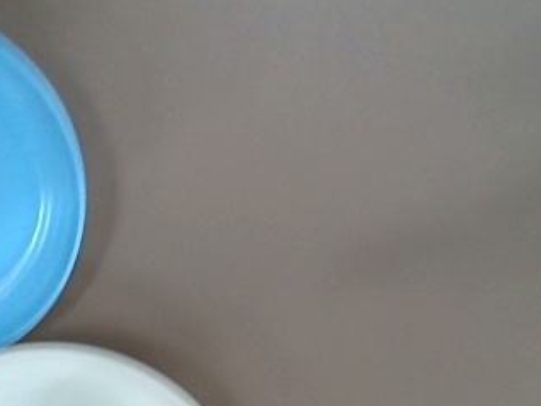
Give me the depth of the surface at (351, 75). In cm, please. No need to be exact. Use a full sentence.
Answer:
The camera is separated from the surface at (351, 75) by 38 cm.
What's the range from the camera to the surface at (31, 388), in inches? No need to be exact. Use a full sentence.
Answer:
Looking through the camera, the surface at (31, 388) is about 15 in away.
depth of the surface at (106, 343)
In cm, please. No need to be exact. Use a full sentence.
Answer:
From the lens, the surface at (106, 343) is about 39 cm away.
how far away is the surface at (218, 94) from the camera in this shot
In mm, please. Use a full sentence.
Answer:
The surface at (218, 94) sits 376 mm from the camera.
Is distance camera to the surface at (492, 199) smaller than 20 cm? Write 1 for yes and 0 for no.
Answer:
0
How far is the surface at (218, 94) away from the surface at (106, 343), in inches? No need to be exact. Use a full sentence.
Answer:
As the crow flies, the surface at (218, 94) to the surface at (106, 343) is 6 in.
